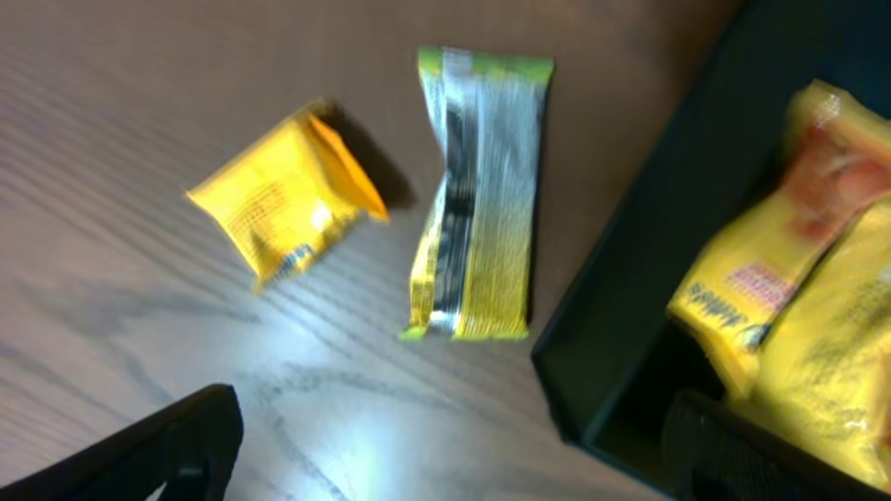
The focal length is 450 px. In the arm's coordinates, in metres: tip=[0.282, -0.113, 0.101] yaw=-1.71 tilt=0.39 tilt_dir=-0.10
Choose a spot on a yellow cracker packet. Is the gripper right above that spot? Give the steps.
Yellow cracker packet: at (822, 391)
Spot straight below the gripper: (450, 317)
Gap right in the image ≈ 0.142 m
Gap up in the image ≈ -0.025 m
Image right, in the arm's axes = (cos(yaw), sin(yaw)) = (cos(-1.71), sin(-1.71)) = (-0.139, -0.990)
Image up, in the arm's axes = (-sin(yaw), cos(yaw)) = (0.990, -0.139)
Move = gap right * image right + gap up * image up = 0.142 * (-0.139, -0.990) + (-0.025) * (0.990, -0.139) = (-0.044, -0.137) m
New position = tip + move = (0.282, -0.113) + (-0.044, -0.137) = (0.238, -0.250) m
Distance to move = sqrt((-0.044)^2 + (-0.137)^2) = 0.144 m
Lined up (within 0.02 m)? 0.144 >= 0.02, so no
